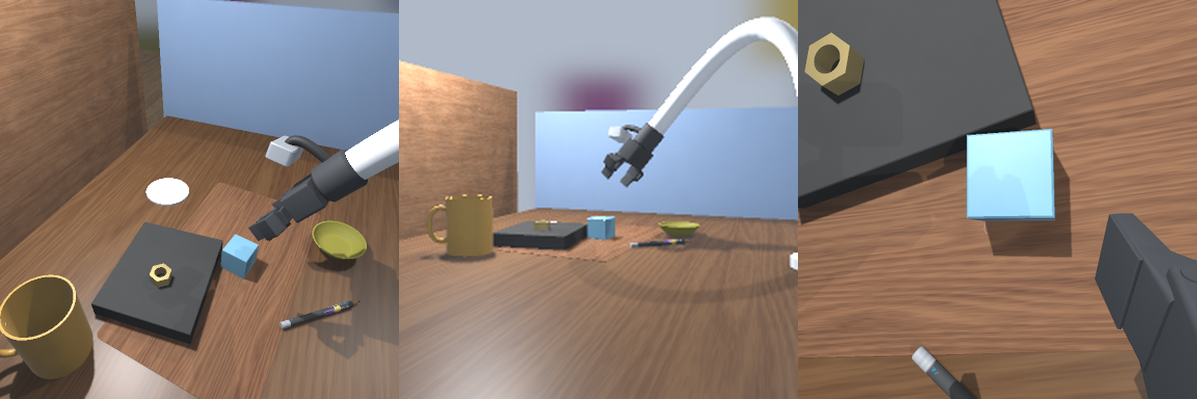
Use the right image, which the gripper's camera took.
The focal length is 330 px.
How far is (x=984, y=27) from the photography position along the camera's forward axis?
0.704 feet

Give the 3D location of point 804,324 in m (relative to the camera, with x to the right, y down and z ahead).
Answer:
(-0.150, 0.098, 0.250)

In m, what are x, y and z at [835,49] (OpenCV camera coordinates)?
(-0.111, -0.103, 0.221)

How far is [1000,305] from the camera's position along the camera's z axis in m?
0.225

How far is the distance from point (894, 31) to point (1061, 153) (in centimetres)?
14.2

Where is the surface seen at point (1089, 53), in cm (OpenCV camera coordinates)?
(6.2, -9.9, 23.0)

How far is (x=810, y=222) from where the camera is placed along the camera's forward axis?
0.845 ft

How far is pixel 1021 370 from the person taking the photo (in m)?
0.220

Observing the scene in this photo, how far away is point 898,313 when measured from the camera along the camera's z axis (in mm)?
237

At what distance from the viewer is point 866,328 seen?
24.0 cm

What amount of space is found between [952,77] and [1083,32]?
96 mm

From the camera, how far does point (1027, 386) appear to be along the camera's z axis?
21.8 centimetres

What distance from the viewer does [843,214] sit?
0.829 feet

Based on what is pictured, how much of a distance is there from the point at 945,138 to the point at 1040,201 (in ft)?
0.253

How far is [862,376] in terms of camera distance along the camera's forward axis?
239mm

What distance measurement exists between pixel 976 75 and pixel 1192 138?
5.49 inches
